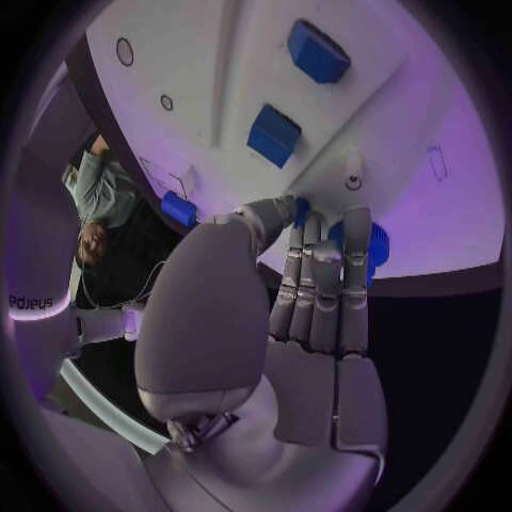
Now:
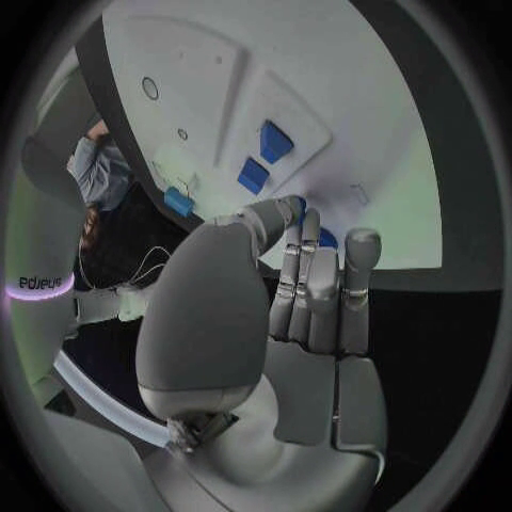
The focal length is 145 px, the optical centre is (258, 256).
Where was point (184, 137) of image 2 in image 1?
[168, 106]
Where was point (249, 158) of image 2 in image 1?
[265, 106]
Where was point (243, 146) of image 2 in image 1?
[256, 88]
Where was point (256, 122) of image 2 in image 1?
[278, 32]
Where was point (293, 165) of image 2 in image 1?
[345, 108]
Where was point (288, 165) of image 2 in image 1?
[335, 110]
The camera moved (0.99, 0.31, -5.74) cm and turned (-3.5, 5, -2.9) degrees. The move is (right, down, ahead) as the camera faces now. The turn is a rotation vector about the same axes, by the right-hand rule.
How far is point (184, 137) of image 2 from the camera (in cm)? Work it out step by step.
Same point in image 1: (168, 106)
Lens distortion: too large to triangulate
Depth by eye: about 11.8 cm
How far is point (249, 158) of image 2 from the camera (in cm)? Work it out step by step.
Same point in image 1: (265, 106)
Lens distortion: too large to triangulate
Depth by eye: about 11.2 cm
